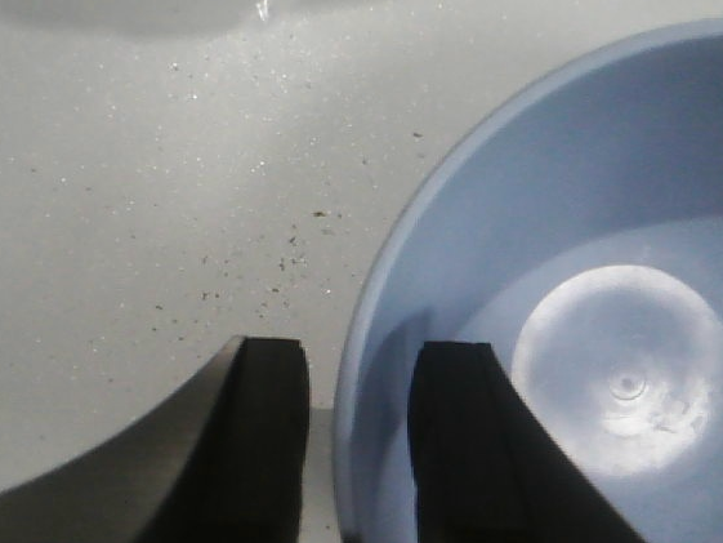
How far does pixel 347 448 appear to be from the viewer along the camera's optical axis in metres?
0.10

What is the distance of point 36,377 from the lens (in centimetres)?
16.0

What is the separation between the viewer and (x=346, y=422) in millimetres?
102

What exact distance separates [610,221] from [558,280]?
1.9 centimetres

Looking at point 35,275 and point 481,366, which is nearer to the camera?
point 481,366

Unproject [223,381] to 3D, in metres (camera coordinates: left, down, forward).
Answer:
(0.020, 0.016, 0.095)

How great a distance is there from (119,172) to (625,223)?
12.4 cm

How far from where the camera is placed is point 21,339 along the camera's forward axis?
0.16 metres

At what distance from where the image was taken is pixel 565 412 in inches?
6.16

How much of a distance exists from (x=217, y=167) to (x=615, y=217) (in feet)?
0.32

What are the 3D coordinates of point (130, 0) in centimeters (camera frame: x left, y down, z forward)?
(5.9, -6.9, 15.9)

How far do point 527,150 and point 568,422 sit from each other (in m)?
0.07

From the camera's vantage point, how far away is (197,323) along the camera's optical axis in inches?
6.28

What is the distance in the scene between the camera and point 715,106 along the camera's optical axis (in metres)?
0.12

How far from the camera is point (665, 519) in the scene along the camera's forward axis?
6.17 inches

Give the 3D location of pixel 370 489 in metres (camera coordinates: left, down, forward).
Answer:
(-0.002, 0.036, 0.109)

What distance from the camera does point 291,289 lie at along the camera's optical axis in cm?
15.9

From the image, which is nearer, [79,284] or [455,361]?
[455,361]

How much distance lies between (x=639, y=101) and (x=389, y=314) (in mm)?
60

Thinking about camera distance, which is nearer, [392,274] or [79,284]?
[392,274]

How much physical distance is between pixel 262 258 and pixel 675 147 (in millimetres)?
97
